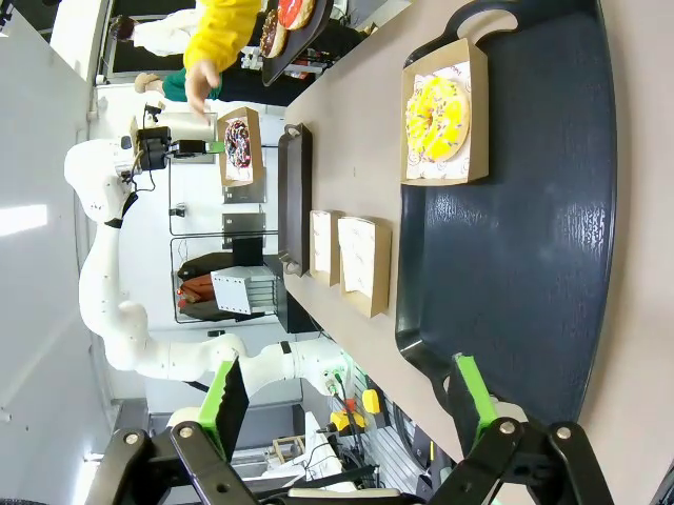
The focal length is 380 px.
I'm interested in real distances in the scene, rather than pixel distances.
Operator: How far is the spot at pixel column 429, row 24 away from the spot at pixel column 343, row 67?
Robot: Just about 30.1 centimetres.
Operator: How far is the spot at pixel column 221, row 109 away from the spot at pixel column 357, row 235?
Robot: Just about 406.2 centimetres.
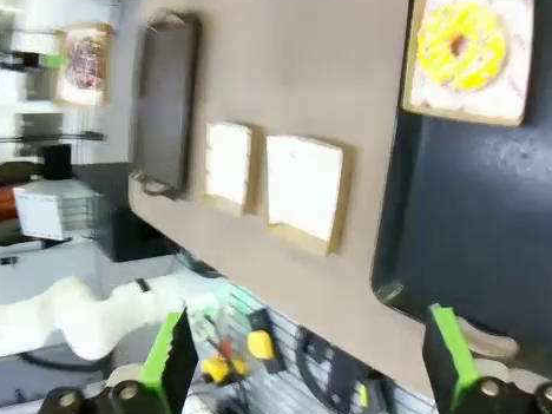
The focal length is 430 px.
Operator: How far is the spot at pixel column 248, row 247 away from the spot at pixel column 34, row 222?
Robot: Just about 162.7 centimetres.
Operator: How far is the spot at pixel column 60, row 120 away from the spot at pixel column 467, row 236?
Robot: Just about 410.4 centimetres.
